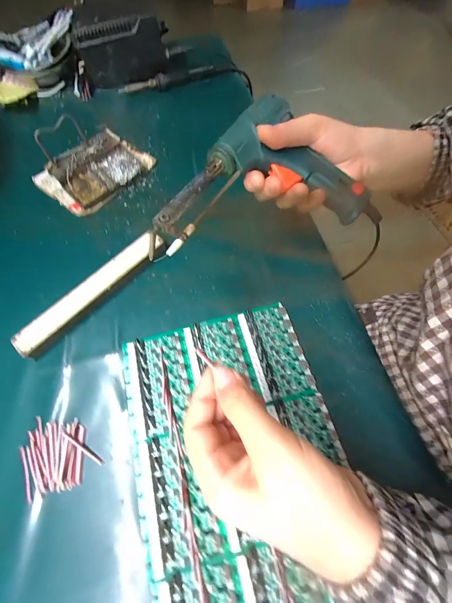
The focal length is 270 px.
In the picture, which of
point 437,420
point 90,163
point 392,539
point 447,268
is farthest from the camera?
point 90,163

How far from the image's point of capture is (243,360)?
289 mm

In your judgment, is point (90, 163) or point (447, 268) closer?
point (447, 268)

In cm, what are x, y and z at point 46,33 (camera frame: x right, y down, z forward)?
(-31.5, -46.9, 47.2)

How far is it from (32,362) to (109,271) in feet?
0.426

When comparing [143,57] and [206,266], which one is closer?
[206,266]

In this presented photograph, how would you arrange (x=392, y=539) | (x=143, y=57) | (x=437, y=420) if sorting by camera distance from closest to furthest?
(x=392, y=539)
(x=437, y=420)
(x=143, y=57)

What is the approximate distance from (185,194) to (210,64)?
17.93 inches

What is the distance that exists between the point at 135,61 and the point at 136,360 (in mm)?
513

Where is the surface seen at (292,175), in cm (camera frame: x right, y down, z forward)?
(6.1, -11.5, 24.6)

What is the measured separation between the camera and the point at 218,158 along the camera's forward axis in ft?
0.755

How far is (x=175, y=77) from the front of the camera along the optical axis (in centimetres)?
49.2

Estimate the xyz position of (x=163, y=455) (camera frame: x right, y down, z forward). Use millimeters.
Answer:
(-58, 145, 253)

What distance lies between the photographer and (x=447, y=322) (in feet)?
0.721

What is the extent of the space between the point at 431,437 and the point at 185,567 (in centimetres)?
25.7

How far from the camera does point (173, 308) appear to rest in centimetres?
32.3

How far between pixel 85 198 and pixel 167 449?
1.133 feet

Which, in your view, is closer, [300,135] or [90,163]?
[300,135]

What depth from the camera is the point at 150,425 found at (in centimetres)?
26.2

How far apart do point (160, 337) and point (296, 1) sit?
265.6 centimetres

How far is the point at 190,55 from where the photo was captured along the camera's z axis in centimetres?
48.8

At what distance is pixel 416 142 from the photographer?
11.26 inches

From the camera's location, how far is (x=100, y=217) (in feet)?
1.251
